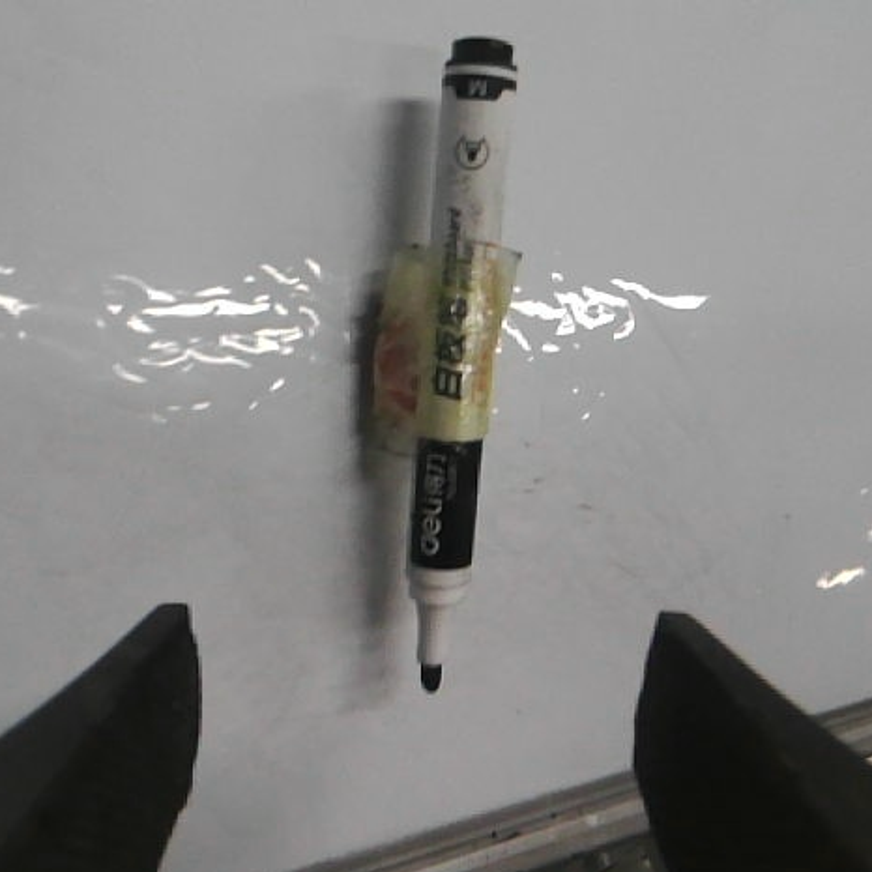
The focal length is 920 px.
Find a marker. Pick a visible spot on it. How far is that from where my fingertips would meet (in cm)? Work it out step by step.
Where the fingertips would meet: pixel (424, 674), depth: about 11.6 cm
Marker: pixel (461, 326), depth: about 17.1 cm
Forward = object depth - fingertip depth = 17.1 - 11.6 = 5.5 cm
Right of the fingertips: about 0.7 cm
Down from the fingertips: about -4.9 cm
Distance = sqrt(forward^2 + right^2 + down^2) = sqrt(5.5^2 + 0.7^2 + (-4.9)^2) = 7.4 cm
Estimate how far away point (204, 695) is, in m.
0.11
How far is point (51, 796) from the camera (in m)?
0.07
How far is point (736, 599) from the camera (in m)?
0.28
